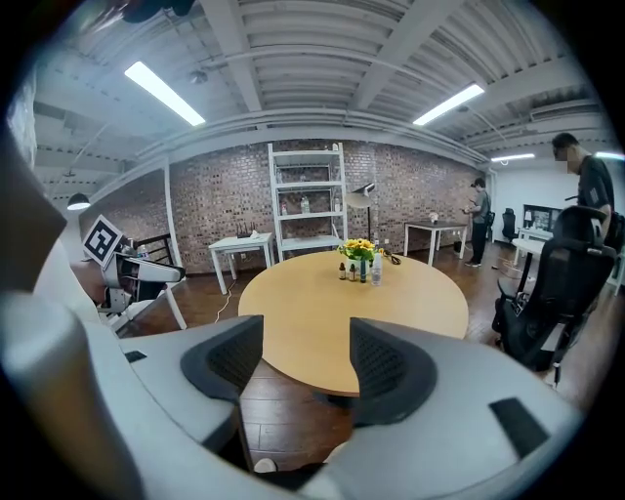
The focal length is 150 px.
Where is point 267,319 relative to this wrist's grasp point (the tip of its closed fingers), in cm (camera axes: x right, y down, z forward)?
(-13.5, 20.1, 34.7)

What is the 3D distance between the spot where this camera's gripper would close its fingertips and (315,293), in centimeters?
51.8

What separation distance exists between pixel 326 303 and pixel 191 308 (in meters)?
2.125

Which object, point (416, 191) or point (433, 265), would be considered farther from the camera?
point (416, 191)

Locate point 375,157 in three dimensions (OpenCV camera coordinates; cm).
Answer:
(130.4, -171.0, 251.1)

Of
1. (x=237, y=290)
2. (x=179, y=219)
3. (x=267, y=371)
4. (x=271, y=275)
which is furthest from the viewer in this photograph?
(x=179, y=219)

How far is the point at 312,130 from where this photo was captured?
2.284 metres

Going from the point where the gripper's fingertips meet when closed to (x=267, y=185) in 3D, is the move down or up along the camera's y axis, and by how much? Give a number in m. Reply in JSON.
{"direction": "up", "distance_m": 1.098}

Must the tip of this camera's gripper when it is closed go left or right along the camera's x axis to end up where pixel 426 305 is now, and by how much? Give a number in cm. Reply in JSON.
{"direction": "right", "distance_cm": 42.5}

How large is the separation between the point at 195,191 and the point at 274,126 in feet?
6.277

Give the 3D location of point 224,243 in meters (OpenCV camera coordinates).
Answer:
(-1.216, -0.012, 1.936)

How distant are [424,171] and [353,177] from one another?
1.839 meters

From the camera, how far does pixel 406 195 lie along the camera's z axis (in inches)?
107.00

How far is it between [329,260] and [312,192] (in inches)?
74.00

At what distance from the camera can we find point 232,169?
2.312m

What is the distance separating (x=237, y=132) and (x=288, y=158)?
4.273 ft

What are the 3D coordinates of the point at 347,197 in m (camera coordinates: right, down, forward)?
(0.203, -0.251, 0.755)

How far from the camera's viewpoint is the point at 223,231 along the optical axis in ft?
8.301

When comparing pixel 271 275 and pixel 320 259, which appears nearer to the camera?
pixel 271 275

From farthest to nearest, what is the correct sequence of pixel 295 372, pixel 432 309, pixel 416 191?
pixel 416 191, pixel 432 309, pixel 295 372

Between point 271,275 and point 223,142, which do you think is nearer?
point 271,275

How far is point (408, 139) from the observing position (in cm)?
243.4

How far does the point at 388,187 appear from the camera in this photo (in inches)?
104.42

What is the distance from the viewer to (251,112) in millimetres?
1662

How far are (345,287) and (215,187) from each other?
9.308 feet

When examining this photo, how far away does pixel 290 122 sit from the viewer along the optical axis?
2.010m

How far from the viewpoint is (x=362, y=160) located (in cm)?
250.6
